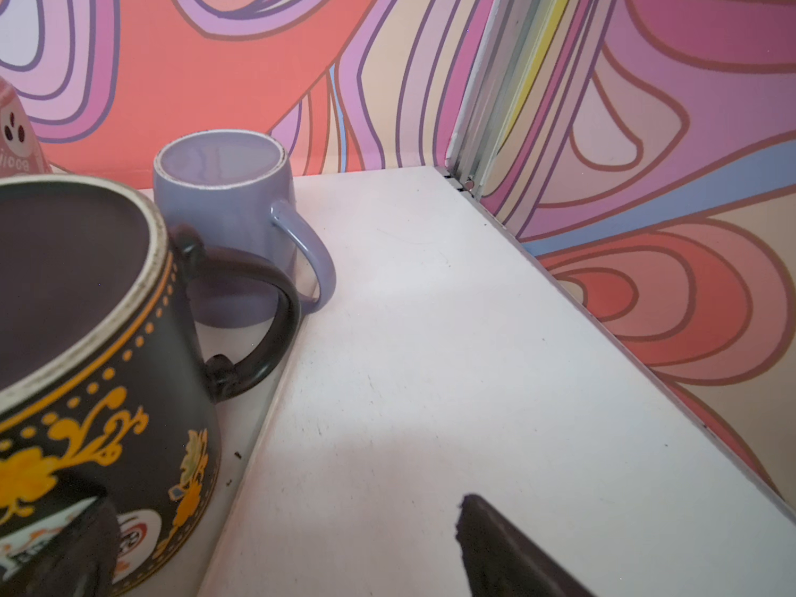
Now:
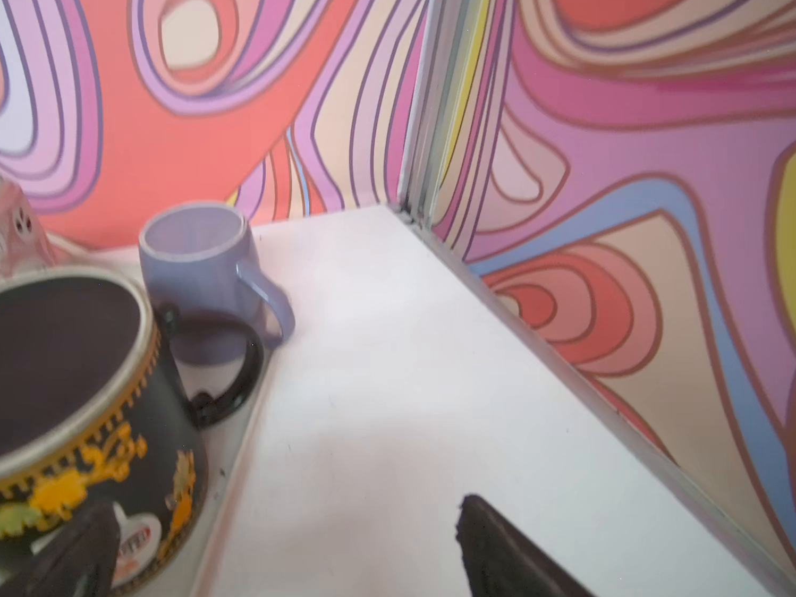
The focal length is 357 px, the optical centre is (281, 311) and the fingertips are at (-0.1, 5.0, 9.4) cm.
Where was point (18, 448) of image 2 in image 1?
out of view
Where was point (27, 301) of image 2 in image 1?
[5, 210]
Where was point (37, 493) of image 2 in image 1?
out of view
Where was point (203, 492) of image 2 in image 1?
[214, 478]
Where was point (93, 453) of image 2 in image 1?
[65, 426]
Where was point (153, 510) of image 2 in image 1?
[152, 502]
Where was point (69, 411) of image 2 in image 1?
[32, 362]
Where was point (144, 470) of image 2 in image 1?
[141, 451]
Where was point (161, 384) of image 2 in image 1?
[171, 335]
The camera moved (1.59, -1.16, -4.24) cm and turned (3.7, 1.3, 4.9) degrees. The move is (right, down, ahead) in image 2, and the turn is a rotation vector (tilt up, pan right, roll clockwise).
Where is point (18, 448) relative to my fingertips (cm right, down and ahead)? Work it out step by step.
Match in image 1: out of view, so can't triangulate
Estimated depth ≈ 10.3 cm
Right of the camera ≈ -7.6 cm
Down from the camera ≈ 3.7 cm
Offset = (right, down, depth) − fingertips = (-7.6, 3.7, 10.3) − (-0.1, 5.0, 9.4) = (-7.5, -1.3, 0.9) cm
Between the fingers? no
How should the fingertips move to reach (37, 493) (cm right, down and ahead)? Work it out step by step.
Match in image 1: out of view, so can't triangulate
Estimated depth ≈ 10.7 cm
Right of the camera ≈ -7.3 cm
Down from the camera ≈ 5.1 cm
Offset = (right, down, depth) − fingertips = (-7.3, 5.1, 10.7) − (-0.1, 5.0, 9.4) = (-7.2, 0.1, 1.3) cm
Between the fingers? no
